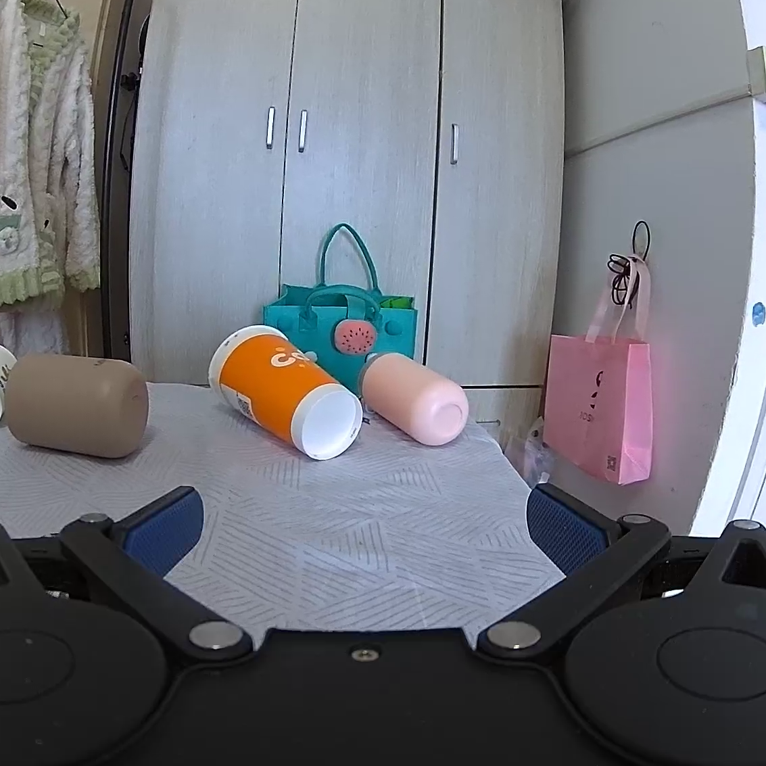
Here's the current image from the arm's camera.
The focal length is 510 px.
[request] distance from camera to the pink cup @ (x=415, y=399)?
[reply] Approximately 42.3 cm.
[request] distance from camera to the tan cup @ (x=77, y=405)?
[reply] Approximately 32.5 cm.
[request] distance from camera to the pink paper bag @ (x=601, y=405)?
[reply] Approximately 90.5 cm.
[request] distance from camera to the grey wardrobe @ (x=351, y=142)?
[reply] Approximately 106.4 cm.
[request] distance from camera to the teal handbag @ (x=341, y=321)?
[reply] Approximately 94.7 cm.
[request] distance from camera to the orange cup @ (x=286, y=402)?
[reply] Approximately 38.6 cm.
